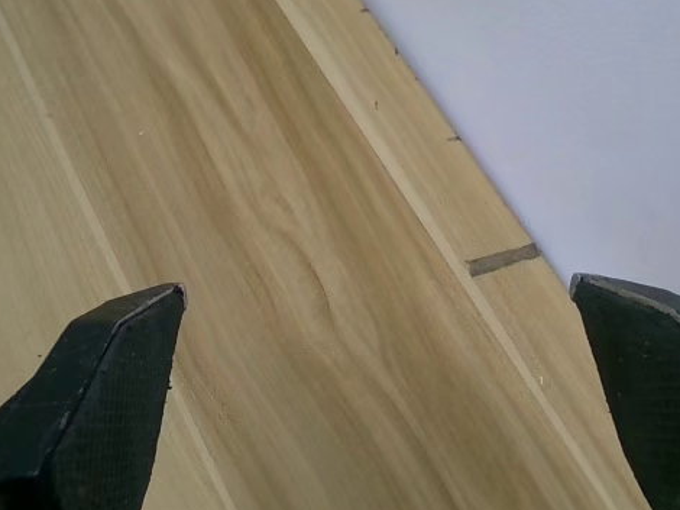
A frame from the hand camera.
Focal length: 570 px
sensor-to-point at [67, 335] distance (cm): 8
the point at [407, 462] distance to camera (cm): 26
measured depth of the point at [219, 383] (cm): 25
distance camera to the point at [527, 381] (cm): 29
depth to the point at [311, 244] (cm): 29
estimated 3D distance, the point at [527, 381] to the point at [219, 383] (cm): 15
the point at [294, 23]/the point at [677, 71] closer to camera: point at [677, 71]
